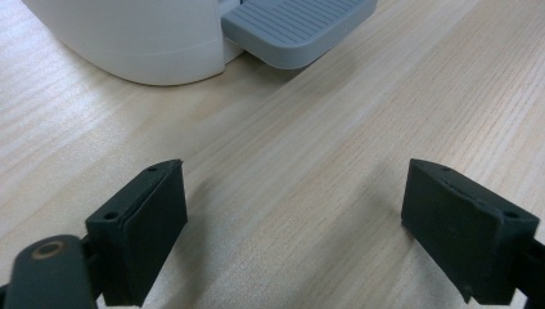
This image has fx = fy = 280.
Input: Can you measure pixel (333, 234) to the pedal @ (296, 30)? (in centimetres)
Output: Close to 8.0cm.
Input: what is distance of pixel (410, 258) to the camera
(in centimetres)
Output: 10.0cm.
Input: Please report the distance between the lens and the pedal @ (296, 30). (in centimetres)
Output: Somewhere near 10.9cm.
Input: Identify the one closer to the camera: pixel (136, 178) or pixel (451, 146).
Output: Pixel (136, 178) is closer to the camera.
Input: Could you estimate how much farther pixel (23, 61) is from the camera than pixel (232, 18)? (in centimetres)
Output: Something like 3.3cm.
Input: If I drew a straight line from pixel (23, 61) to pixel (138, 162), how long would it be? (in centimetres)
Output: Approximately 9.4cm.
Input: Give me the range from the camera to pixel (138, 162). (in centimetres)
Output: About 11.7cm from the camera.
